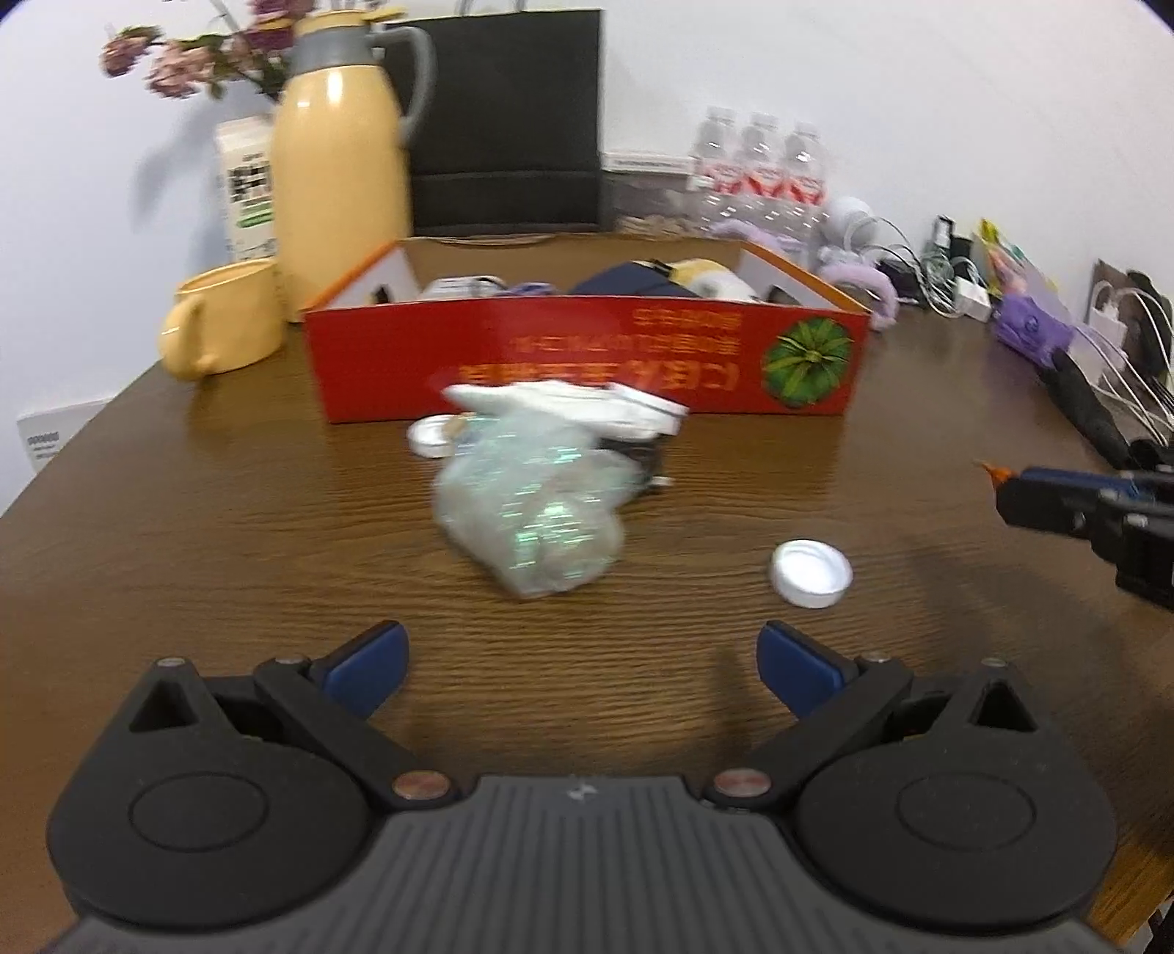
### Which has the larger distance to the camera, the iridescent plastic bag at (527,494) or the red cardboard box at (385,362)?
the red cardboard box

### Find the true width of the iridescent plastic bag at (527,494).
approximately 6.7cm

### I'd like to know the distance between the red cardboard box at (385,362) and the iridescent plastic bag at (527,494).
approximately 15.2cm

